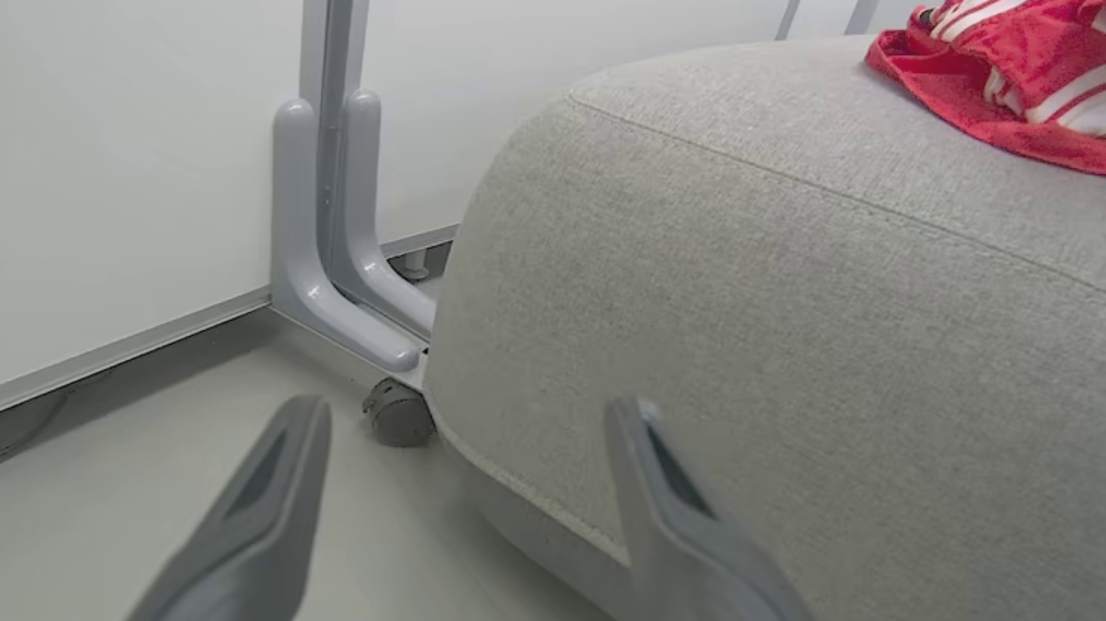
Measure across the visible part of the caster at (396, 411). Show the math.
Real size ≈ 6.4 cm
Endpoints: (381, 380), (414, 446)
Size in pixels = √((414 − 381)² + (446 − 380)²) = 74 px
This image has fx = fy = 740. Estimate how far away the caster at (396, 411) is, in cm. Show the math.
Depth = focal length × real size ÷ size in pixels = 740 × 6.4 ÷ 74 = 64.0 cm
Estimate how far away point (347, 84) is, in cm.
61.8
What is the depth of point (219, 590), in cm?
7.4
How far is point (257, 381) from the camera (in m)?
0.667
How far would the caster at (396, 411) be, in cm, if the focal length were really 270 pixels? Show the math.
Depth = focal length × real size ÷ size in pixels = 270 × 6.4 ÷ 74 = 23.4 cm
